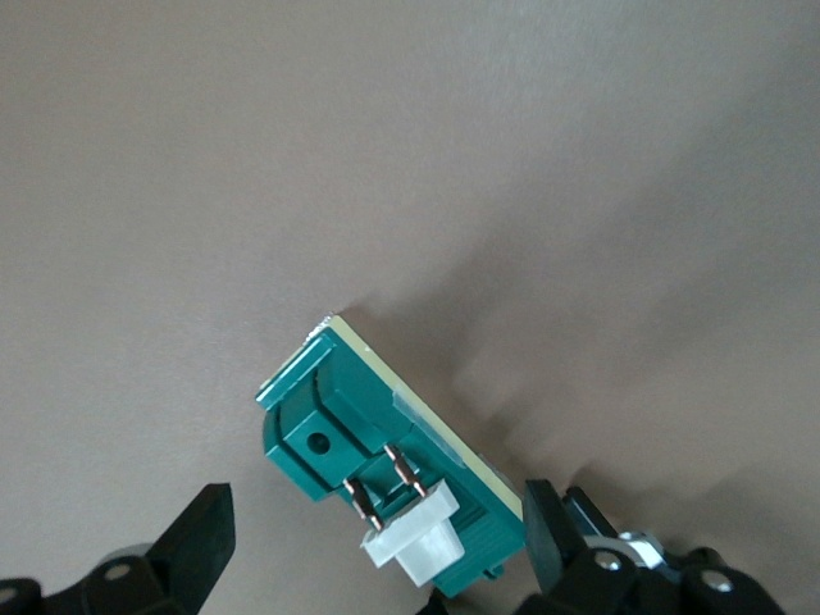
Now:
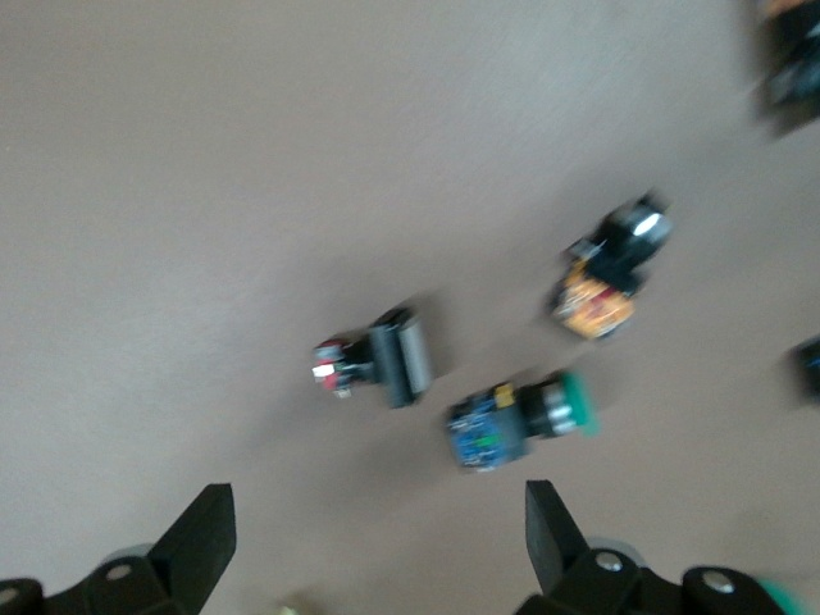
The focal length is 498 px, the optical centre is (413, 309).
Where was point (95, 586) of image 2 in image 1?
on the gripper
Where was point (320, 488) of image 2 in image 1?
[336, 60]
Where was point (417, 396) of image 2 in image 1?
out of view
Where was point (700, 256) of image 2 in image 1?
out of view
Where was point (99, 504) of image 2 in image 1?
[26, 221]
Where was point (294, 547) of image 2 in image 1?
[319, 195]
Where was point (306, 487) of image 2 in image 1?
[313, 66]
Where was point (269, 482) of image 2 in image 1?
[254, 80]
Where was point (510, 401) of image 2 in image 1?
out of view
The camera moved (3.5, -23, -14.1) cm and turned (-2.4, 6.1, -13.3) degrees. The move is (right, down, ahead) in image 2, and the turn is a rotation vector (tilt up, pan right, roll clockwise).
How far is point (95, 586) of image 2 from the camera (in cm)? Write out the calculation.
Match in image 1: it moves with the camera, so can't triangulate
Depth ≈ 9.9 cm
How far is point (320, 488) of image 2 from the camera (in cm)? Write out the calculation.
Match in image 1: (336, 60)
Lens distortion: small
With the camera's turn undone = (336, 60) rotated by (2.4, -6.1, 13.3) degrees = (344, 11)
Disparity in y = 11 − 488 = -477 px
Pixels from centre = 11 − 309 = -298 px
Depth = (focal length × move down − pixels from centre × move ahead) / disparity = (498 × (-23) − (-298) × (-14.1)) / (-477) = (-11454 − 4201.8) / (-477) = -15655.8 / (-477) = 32.8 cm
